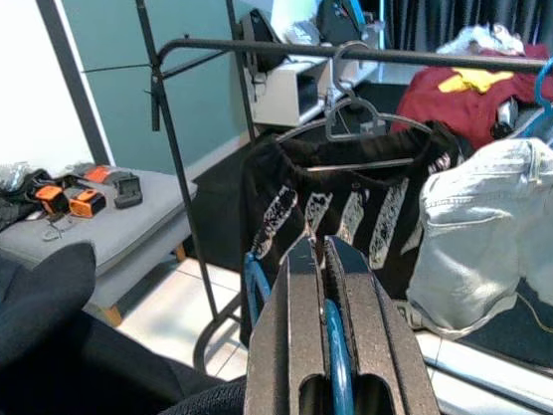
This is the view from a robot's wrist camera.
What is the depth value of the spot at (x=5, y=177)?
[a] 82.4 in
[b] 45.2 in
b

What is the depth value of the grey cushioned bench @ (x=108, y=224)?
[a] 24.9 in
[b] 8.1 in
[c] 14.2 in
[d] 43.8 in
d

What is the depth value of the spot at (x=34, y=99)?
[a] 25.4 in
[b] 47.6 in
b

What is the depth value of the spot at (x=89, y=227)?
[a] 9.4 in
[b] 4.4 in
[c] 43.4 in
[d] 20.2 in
c

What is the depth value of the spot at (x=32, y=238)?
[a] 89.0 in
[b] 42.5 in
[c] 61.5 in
b

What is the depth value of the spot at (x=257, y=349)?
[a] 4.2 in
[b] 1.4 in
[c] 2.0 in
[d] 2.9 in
d

